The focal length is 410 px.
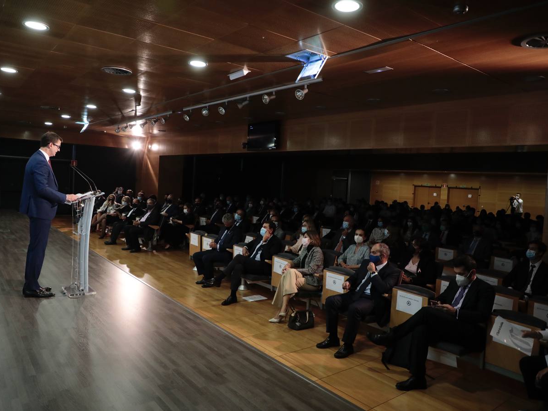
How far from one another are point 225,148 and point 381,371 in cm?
900

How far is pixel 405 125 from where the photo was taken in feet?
24.4

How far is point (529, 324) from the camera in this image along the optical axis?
130 inches

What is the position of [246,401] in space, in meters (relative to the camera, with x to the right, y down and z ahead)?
(-0.20, 1.40, 2.90)

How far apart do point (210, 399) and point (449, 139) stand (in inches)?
227

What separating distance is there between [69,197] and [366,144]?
5628mm

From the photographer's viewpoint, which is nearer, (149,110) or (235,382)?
(235,382)

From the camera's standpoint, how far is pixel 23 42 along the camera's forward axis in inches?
184

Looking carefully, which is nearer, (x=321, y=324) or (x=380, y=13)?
(x=380, y=13)

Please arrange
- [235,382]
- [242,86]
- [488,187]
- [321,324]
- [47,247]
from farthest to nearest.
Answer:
[488,187], [47,247], [242,86], [321,324], [235,382]

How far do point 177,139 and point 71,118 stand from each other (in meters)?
3.62

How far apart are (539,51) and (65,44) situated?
5.09 metres

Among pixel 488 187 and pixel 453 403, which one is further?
pixel 488 187

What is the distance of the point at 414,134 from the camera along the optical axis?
7302 millimetres

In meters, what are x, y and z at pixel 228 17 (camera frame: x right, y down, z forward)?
(-0.41, -1.70, 3.64)

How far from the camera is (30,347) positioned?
3.43 metres

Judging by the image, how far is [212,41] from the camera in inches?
171

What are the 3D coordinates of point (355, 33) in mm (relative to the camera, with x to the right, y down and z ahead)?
(784, -1645, 3887)

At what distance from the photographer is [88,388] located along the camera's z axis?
288 cm

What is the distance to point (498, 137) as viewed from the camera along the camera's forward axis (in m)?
6.23

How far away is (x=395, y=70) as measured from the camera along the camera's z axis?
5.05 metres

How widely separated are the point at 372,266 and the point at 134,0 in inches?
130

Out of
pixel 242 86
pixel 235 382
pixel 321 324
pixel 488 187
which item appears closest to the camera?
pixel 235 382
